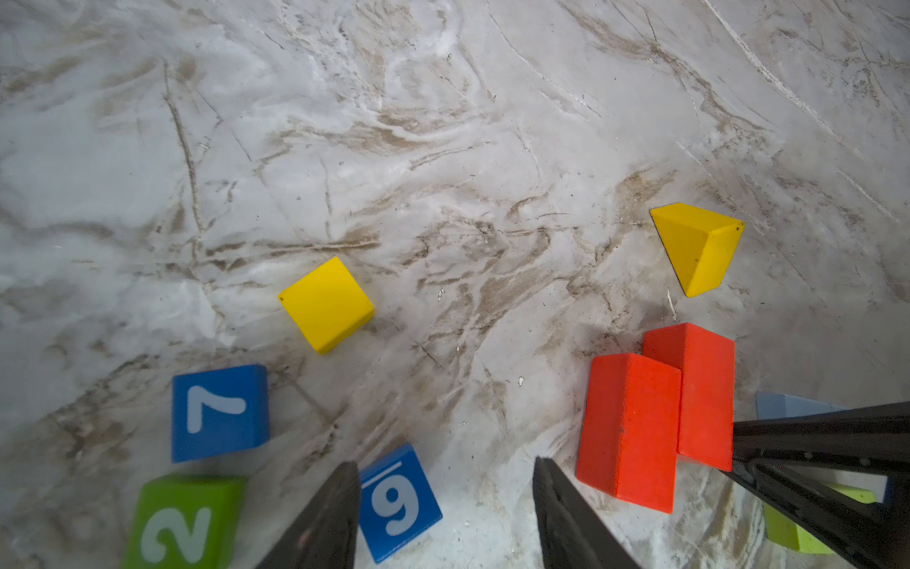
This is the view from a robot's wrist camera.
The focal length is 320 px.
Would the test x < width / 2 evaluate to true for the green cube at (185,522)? Yes.
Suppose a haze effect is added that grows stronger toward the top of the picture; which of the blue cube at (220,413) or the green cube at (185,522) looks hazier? The blue cube.
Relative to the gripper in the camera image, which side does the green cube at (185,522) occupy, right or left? Left.
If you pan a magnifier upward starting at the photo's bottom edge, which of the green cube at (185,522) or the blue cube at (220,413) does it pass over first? The green cube.
